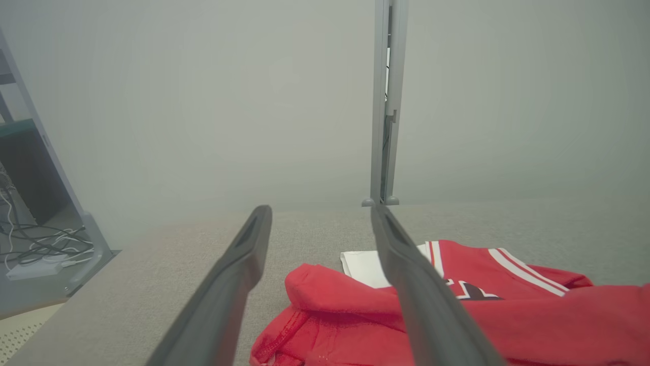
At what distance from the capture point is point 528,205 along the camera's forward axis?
0.452 m

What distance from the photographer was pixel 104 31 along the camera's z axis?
1.912ft

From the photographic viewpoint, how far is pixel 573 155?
2.327ft

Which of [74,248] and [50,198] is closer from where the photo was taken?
[74,248]

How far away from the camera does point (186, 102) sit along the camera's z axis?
659 mm

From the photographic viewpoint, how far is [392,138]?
704mm

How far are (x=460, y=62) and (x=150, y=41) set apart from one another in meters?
0.778

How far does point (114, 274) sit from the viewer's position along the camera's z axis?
1.166 ft

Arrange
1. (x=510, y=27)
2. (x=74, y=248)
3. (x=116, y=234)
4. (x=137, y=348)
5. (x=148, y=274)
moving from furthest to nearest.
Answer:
(x=74, y=248)
(x=116, y=234)
(x=510, y=27)
(x=148, y=274)
(x=137, y=348)

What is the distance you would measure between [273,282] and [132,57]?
698mm

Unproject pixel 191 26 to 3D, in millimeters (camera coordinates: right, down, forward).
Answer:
(-321, -408, 579)

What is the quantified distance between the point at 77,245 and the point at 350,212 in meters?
1.291

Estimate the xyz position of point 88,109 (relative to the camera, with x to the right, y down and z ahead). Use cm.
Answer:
(-66.7, -24.3, 66.8)

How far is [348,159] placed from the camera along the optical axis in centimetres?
72.7

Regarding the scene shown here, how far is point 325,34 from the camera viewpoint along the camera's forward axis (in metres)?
0.585

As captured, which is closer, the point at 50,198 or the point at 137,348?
the point at 137,348

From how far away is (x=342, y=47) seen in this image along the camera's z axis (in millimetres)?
597

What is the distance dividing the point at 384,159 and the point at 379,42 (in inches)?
11.94

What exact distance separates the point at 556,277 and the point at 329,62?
1.964 feet

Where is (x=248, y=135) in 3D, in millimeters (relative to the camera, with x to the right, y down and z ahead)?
(-216, -169, 696)

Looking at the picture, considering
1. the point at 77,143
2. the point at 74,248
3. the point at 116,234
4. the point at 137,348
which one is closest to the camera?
the point at 137,348

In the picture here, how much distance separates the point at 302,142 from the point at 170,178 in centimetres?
43.0

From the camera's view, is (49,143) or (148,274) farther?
(49,143)
